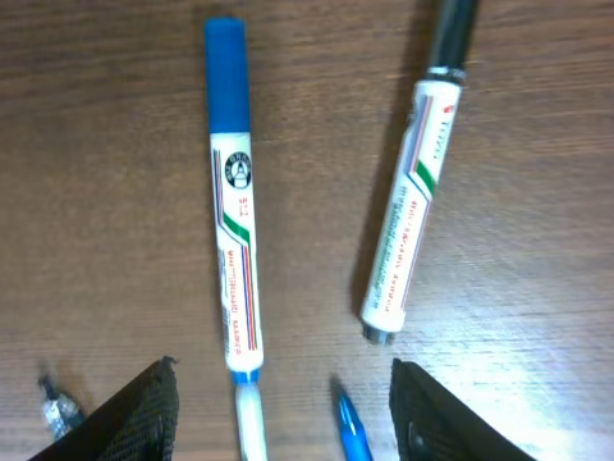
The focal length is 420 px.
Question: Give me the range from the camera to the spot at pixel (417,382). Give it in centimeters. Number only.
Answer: 8

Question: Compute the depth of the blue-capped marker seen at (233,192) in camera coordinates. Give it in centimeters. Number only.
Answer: 15

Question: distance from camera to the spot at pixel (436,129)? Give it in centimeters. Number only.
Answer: 15

